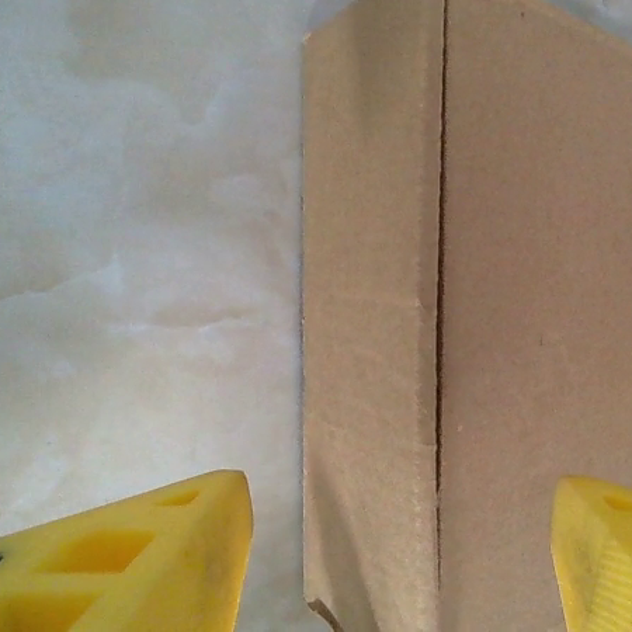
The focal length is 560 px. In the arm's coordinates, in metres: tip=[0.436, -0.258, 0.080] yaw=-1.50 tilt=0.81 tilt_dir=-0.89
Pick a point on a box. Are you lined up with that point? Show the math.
Box: at (523, 224)
Where the gripper would land, going straight down: (245, 428)
Gap right in the image ~ 0.043 m
Gap up in the image ~ 0.051 m
Image right, in the arm's axes = (cos(yaw), sin(yaw)) = (cos(-1.50), sin(-1.50)) = (0.071, -0.997)
Image up, in the arm's axes = (-sin(yaw), cos(yaw)) = (0.997, 0.071)
Move = gap right * image right + gap up * image up = 0.043 * (0.071, -0.997) + 0.051 * (0.997, 0.071) = (0.054, -0.039) m
Target = tip + move = (0.436, -0.258) + (0.054, -0.039) = (0.490, -0.297) m
Distance to move = sqrt(0.054**2 + (-0.039)**2) = 0.067 m
Lined up (within 0.02 m)? 0.067 >= 0.02, so no
